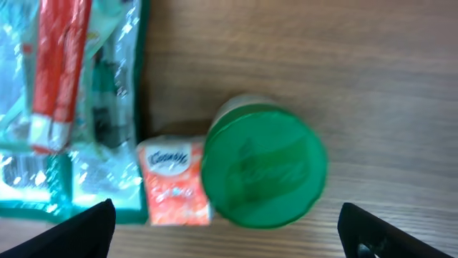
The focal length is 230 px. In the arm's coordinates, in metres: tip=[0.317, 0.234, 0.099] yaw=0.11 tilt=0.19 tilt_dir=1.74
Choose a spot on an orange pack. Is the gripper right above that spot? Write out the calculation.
Orange pack: pixel (174, 181)
Going straight down, the gripper lands at: (227, 185)
Error right in the picture ≈ -0.043 m
Error up in the picture ≈ -0.028 m
Picture right, in the arm's axes = (cos(yaw), sin(yaw)) = (cos(0.11), sin(0.11)) = (0.994, 0.110)
Picture up, in the arm's axes = (-sin(yaw), cos(yaw)) = (-0.110, 0.994)
Move = error right × picture right + error up × picture up = -0.043 × (0.994, 0.110) + (-0.028) × (-0.110, 0.994) = (-0.040, -0.033) m
Goal = tip + move = (0.317, 0.234) + (-0.040, -0.033) = (0.277, 0.201) m
Length of the move = √((-0.040)² + (-0.033)²) = 0.052 m
Lined up (within 0.02 m)? 0.052 ≥ 0.02, so no
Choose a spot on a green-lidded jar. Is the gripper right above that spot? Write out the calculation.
Green-lidded jar: pixel (264, 165)
Going straight down, the gripper lands at: (227, 185)
Error right in the picture ≈ 0.018 m
Error up in the picture ≈ 0.011 m
Picture right, in the arm's axes = (cos(yaw), sin(yaw)) = (cos(0.11), sin(0.11)) = (0.994, 0.110)
Picture up, in the arm's axes = (-sin(yaw), cos(yaw)) = (-0.110, 0.994)
Move = error right × picture right + error up × picture up = 0.018 × (0.994, 0.110) + 0.011 × (-0.110, 0.994) = (0.017, 0.013) m
Goal = tip + move = (0.317, 0.234) + (0.017, 0.013) = (0.334, 0.247) m
Length of the move = √(0.017² + 0.013²) = 0.021 m
Lined up (within 0.02 m)? 0.021 ≥ 0.02, so no
